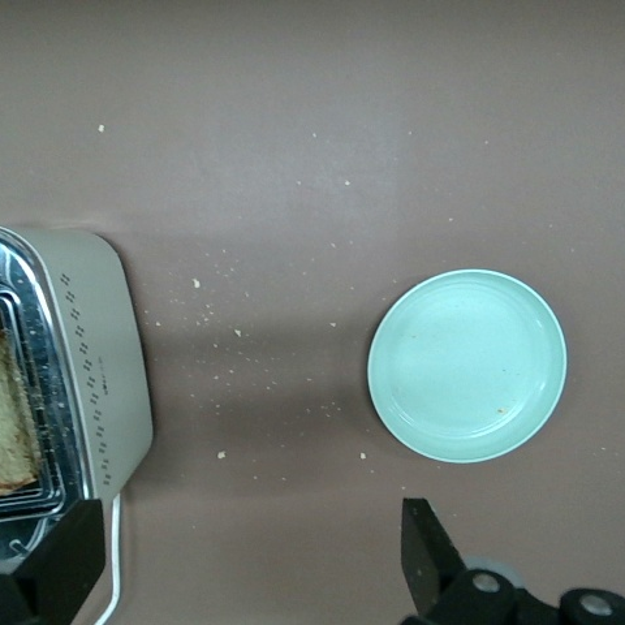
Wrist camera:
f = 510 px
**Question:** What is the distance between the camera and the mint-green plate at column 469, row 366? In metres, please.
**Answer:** That's 0.521 m.

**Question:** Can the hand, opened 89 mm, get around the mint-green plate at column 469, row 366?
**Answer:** nope

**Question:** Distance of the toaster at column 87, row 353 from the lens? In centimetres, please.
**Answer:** About 38.2 cm.

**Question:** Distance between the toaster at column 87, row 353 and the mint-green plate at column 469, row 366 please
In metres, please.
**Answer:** roughly 0.368 m

